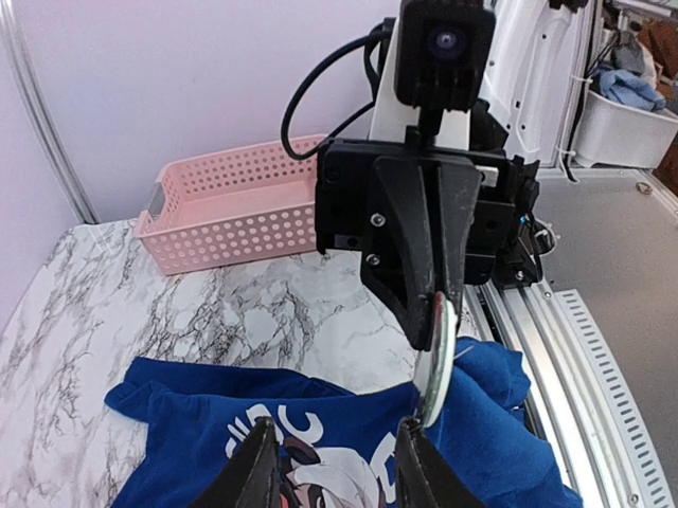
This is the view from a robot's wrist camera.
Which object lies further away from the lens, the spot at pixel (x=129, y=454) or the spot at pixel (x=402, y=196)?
spot at pixel (x=129, y=454)
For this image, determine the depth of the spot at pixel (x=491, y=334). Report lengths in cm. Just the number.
39.0
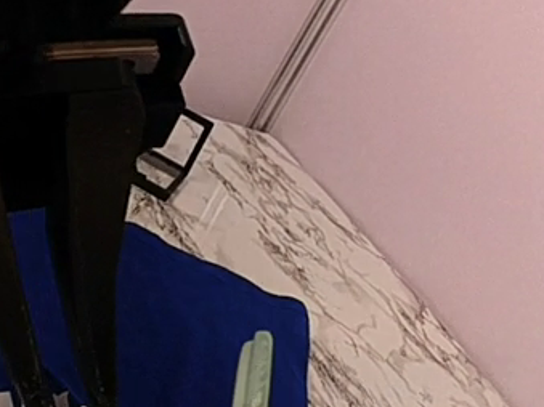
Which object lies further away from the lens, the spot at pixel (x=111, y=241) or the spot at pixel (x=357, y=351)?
spot at pixel (x=357, y=351)
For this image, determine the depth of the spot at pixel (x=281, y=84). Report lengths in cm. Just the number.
91.9
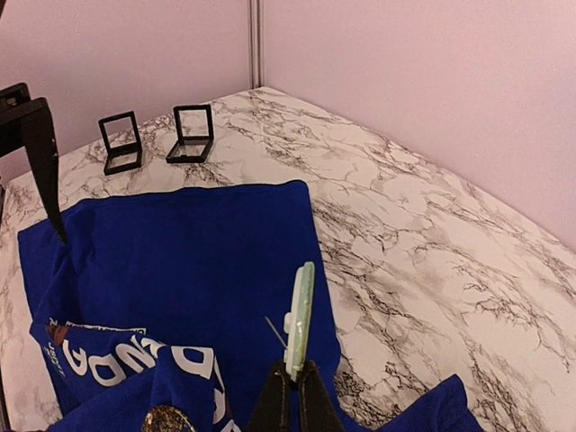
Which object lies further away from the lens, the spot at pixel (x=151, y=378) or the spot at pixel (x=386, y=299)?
spot at pixel (x=386, y=299)
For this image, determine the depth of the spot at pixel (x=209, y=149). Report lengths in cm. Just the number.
51.9
